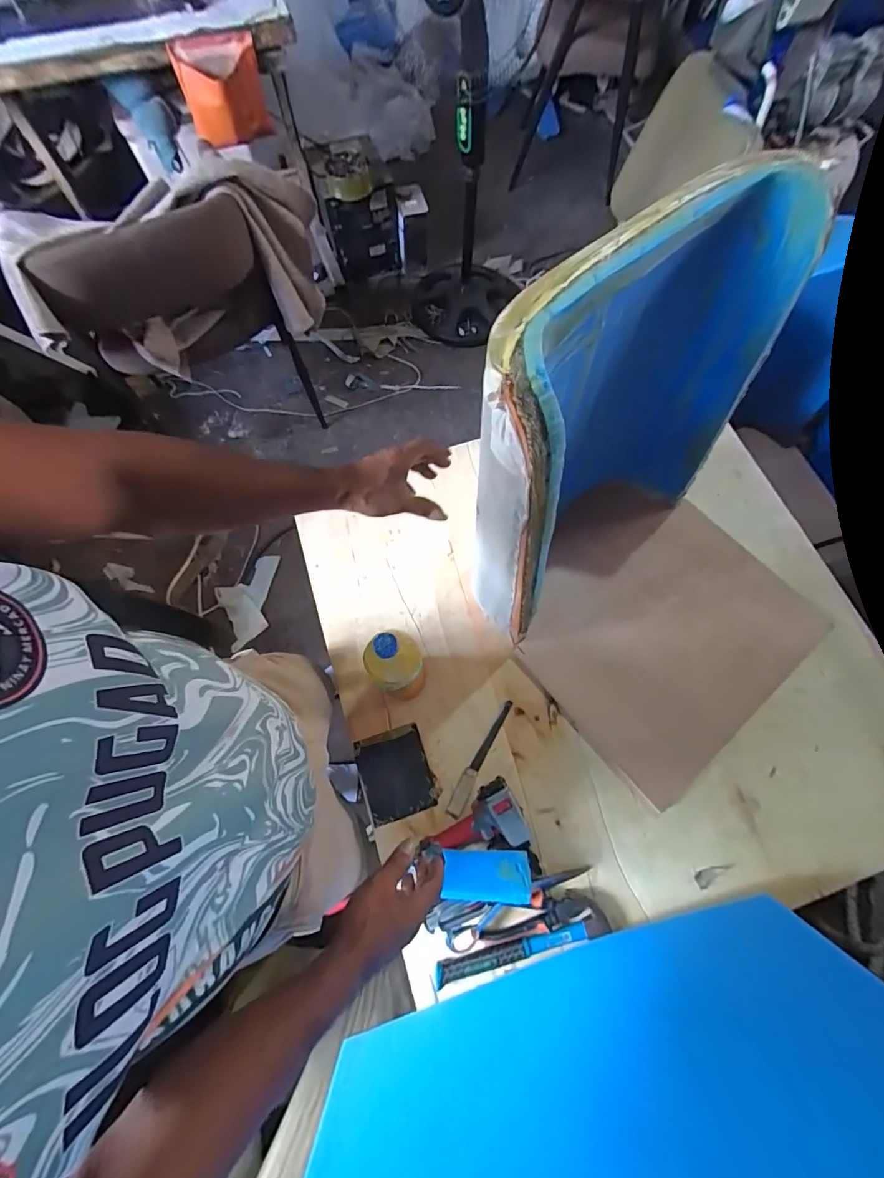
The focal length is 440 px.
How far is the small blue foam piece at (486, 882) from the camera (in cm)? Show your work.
Endpoints: (443, 877), (532, 879)
Actual span: about 13.2 cm
Apparent span = sqrt((532 - 443)^2 + (879 - 877)^2) = 89 px
Distance = focal length * actual span / apparent span = 440 * 13.2 / 89 = 65.3 cm
